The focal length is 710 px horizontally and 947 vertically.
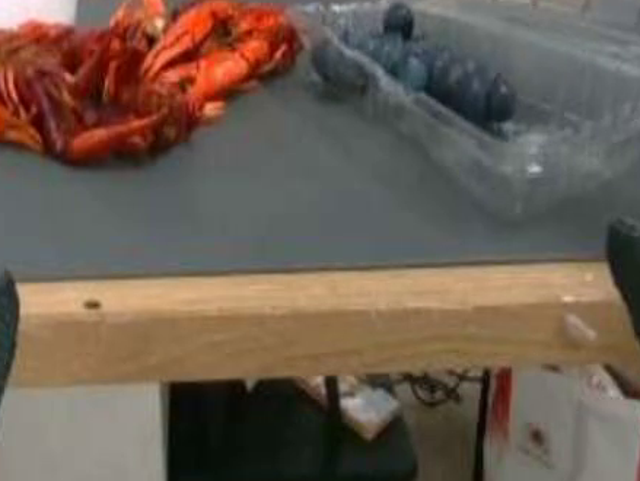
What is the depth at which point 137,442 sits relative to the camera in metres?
1.068

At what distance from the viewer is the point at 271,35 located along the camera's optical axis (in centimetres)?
41.7

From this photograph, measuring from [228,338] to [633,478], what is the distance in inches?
38.37

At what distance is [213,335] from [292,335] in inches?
1.08

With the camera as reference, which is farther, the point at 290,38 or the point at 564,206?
the point at 290,38

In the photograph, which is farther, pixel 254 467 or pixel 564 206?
pixel 254 467

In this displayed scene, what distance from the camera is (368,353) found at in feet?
0.842

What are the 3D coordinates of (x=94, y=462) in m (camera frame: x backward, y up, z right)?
(-1.068, -0.255, -0.347)

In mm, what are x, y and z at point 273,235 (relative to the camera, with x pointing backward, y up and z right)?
(-281, 2, -19)

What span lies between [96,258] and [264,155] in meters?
0.105

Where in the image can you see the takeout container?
(468, 98)

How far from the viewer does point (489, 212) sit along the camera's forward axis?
0.308 metres

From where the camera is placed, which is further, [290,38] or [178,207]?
[290,38]

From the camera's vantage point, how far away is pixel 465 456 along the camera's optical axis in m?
1.394

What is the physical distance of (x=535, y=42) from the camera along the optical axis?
14.26 inches

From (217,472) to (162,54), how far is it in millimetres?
908

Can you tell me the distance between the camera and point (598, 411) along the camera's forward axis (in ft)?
3.497

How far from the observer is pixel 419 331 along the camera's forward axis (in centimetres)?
25.7
